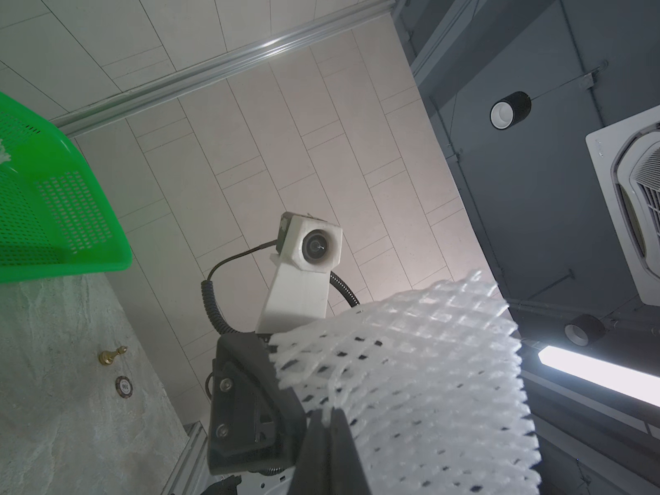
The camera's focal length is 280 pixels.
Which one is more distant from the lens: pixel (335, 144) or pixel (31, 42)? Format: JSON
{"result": "pixel (335, 144)"}

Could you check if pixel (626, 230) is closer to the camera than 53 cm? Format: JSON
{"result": false}

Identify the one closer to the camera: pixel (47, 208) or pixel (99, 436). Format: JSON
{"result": "pixel (99, 436)"}

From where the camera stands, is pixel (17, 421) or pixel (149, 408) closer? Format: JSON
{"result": "pixel (17, 421)"}

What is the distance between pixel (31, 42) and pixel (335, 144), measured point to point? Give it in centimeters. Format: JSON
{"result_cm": 57.3}

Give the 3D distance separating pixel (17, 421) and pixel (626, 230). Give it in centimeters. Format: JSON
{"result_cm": 200.1}

